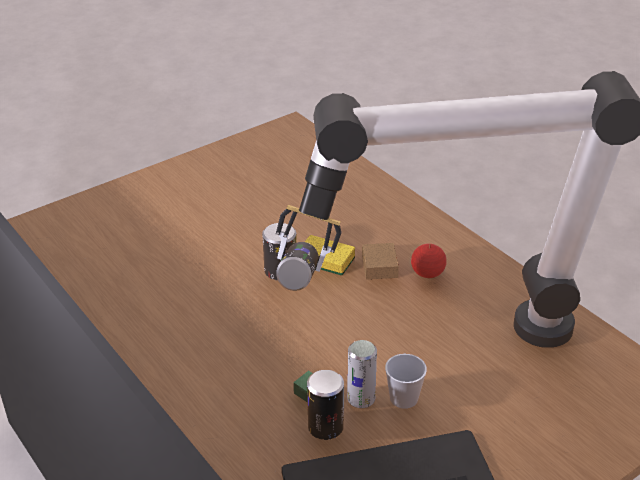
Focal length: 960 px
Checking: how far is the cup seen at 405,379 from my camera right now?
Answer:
1.85 m.
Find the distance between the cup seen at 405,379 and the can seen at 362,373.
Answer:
0.13 m.
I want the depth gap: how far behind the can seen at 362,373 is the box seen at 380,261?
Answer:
0.36 m.
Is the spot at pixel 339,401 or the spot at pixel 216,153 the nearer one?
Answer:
The spot at pixel 339,401.
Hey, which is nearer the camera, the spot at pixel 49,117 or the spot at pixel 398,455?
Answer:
The spot at pixel 398,455.
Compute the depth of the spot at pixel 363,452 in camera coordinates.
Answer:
1.72 m.
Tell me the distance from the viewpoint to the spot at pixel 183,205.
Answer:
2.36 m.
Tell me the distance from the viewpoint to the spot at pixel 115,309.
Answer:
2.05 m.
